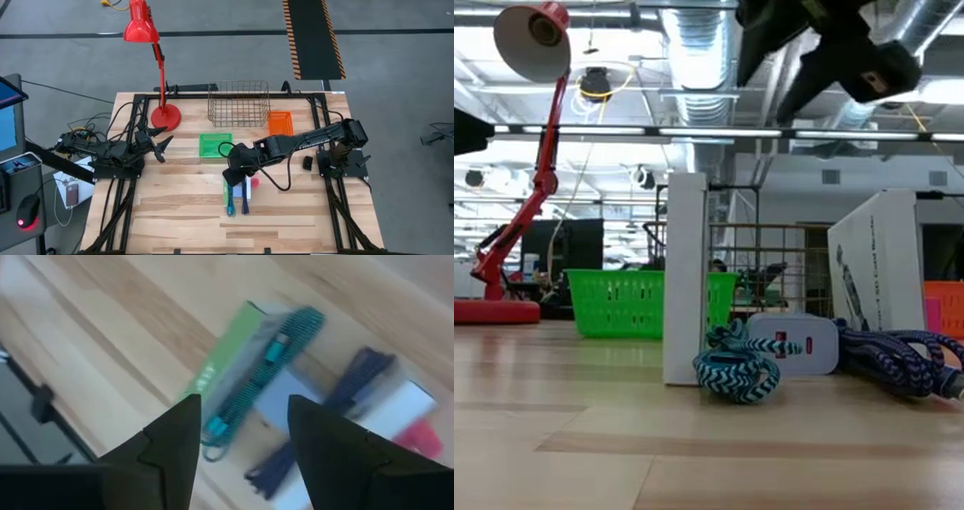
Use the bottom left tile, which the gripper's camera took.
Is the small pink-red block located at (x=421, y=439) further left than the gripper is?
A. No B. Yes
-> A
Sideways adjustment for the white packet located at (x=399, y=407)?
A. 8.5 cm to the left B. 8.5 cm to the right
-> B
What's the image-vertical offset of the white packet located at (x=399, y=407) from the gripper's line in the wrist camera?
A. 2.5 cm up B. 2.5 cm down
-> B
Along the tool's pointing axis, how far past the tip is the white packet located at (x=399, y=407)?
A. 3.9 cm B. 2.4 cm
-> A
